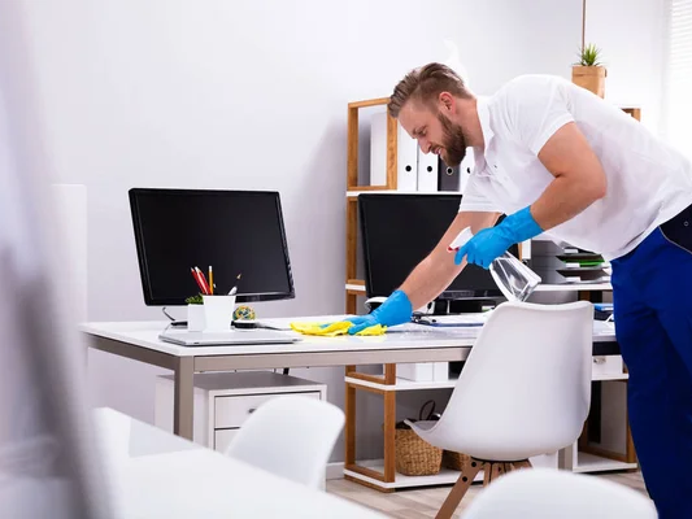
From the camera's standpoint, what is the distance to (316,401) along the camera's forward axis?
4.25 ft

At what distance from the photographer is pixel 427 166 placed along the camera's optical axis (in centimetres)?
378

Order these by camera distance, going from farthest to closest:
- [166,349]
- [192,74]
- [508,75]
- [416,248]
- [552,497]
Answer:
1. [508,75]
2. [192,74]
3. [416,248]
4. [166,349]
5. [552,497]

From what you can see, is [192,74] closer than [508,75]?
Yes

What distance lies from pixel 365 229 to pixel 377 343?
0.67 meters

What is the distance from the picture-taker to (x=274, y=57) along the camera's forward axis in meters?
3.84

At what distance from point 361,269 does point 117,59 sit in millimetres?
1231

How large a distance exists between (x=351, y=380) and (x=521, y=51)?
167 centimetres

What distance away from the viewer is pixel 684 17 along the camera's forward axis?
4.27m

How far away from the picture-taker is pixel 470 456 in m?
2.49

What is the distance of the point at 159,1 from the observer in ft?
11.8

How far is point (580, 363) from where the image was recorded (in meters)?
2.43

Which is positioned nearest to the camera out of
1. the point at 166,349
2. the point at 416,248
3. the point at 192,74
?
the point at 166,349

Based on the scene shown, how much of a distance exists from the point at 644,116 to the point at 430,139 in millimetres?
2326

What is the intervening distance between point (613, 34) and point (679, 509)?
105 inches

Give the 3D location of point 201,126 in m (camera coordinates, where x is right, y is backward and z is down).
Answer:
(-0.54, -3.71, -0.50)

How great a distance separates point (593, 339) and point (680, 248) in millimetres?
428

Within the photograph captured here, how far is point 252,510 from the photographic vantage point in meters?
0.54

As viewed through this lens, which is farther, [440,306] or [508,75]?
[508,75]

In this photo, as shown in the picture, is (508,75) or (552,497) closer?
(552,497)

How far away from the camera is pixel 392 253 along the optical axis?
2907 mm

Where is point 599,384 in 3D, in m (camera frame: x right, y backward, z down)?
(1.11, -4.33, 0.55)

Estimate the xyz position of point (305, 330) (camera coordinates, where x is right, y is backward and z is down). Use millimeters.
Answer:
(-100, -2446, 176)
